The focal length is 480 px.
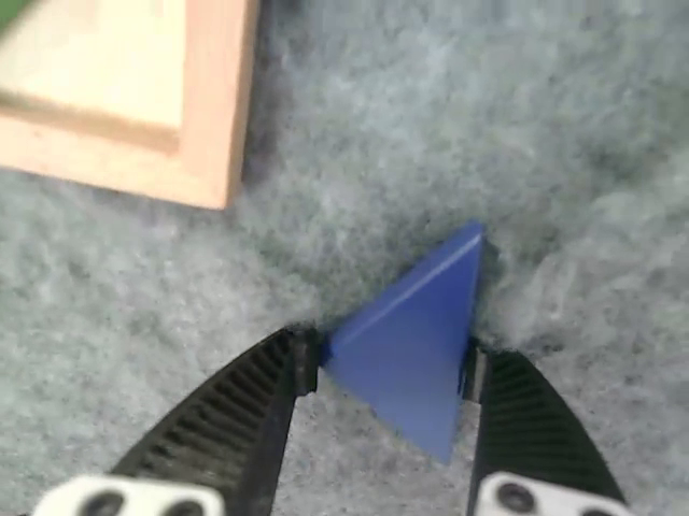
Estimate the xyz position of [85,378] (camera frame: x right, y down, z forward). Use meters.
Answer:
(-0.075, 0.034, 0.136)

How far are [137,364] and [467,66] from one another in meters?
0.112

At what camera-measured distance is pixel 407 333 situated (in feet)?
0.375

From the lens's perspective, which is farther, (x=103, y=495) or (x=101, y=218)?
(x=101, y=218)

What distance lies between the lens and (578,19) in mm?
89

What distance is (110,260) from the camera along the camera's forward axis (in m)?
0.118

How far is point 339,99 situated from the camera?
9.8 cm

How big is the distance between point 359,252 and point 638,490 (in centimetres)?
11.5

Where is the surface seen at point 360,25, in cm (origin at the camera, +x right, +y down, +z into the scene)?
(0.1, -4.4, 9.2)

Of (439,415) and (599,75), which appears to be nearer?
(599,75)

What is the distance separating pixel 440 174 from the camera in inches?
4.10

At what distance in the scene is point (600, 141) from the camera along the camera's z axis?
0.099m

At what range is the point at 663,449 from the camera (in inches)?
5.40

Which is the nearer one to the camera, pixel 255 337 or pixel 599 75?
pixel 599 75

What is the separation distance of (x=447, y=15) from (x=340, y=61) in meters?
0.021

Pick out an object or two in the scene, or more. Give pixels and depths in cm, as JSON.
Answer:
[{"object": "blue triangle", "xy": [415, 344], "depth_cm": 11.5}]

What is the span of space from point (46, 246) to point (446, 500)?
0.438 ft

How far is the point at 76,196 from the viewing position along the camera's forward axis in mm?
111
